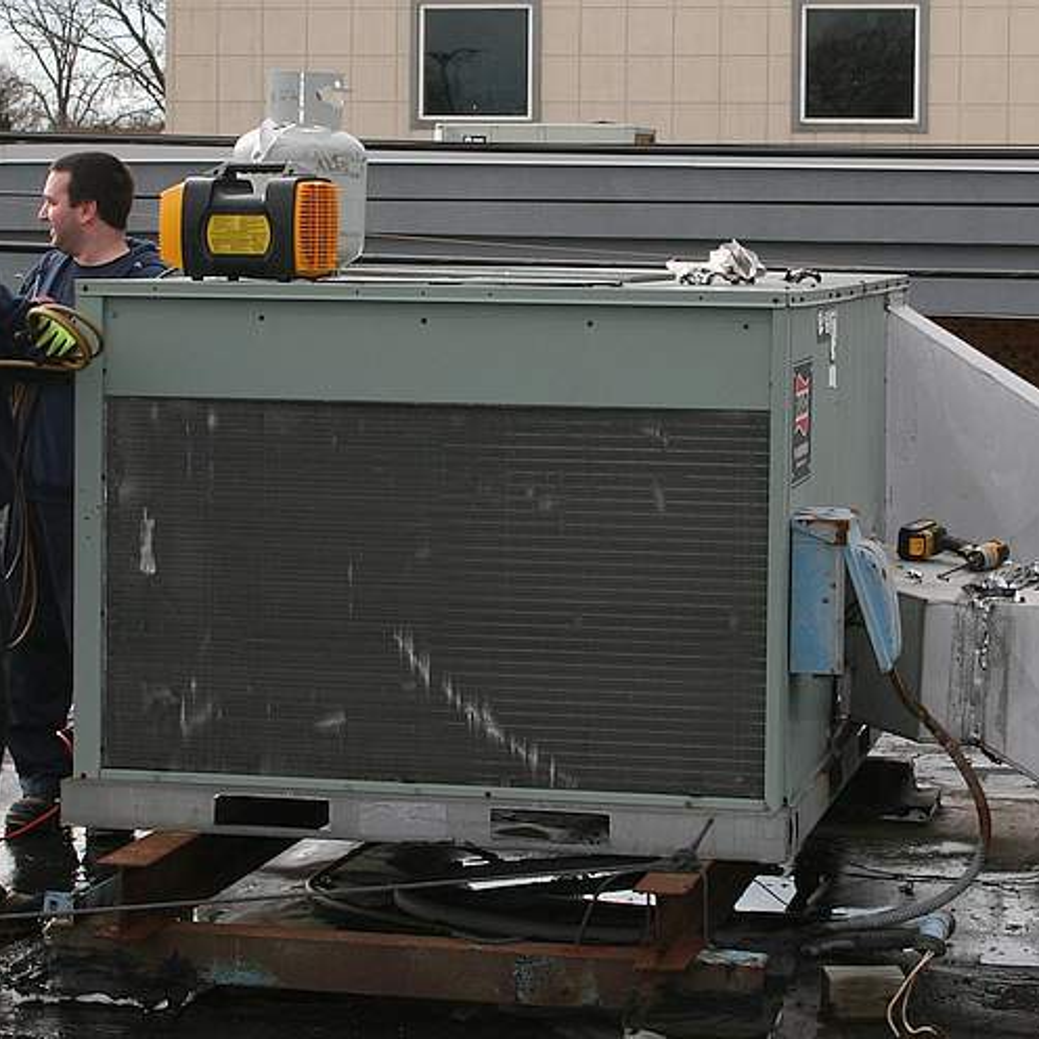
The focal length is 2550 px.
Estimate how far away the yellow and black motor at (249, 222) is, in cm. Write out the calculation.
Opposite edges: (159, 219), (341, 224)
Real size ≈ 39.0 cm
Size in pixels = √((341 - 159)² + (224 - 219)²) = 182 px
Depth = focal length × real size / size in pixels = 2550 × 39.0 / 182 = 546.4 cm
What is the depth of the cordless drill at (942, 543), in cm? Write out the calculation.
Opposite edges: (896, 537), (1010, 556)
Real size ≈ 27.5 cm
Size in pixels = √((1010 - 896)² + (556 - 537)²) = 116 px
Depth = focal length × real size / size in pixels = 2550 × 27.5 / 116 = 604.5 cm
